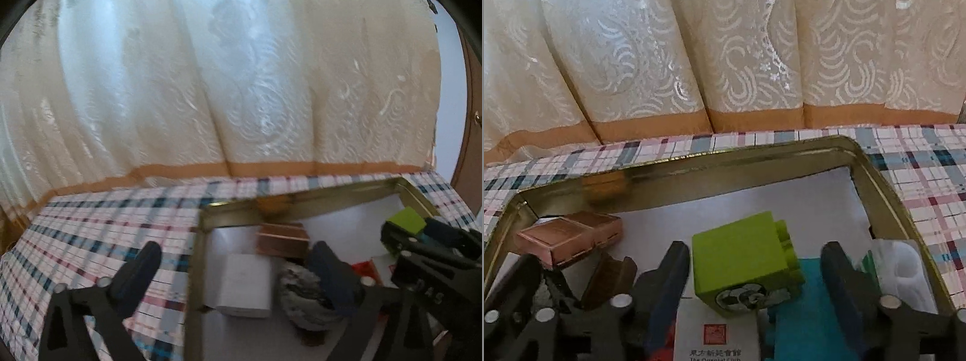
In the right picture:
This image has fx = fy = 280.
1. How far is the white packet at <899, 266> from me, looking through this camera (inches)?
4.1 in
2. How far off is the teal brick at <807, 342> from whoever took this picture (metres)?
0.102 m
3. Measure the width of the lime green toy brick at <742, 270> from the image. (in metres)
0.043 m
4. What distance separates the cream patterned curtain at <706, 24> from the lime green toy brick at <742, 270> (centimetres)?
20.4 cm
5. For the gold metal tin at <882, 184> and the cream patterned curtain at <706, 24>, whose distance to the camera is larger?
the cream patterned curtain
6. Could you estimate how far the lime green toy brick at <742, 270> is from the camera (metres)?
0.103 m
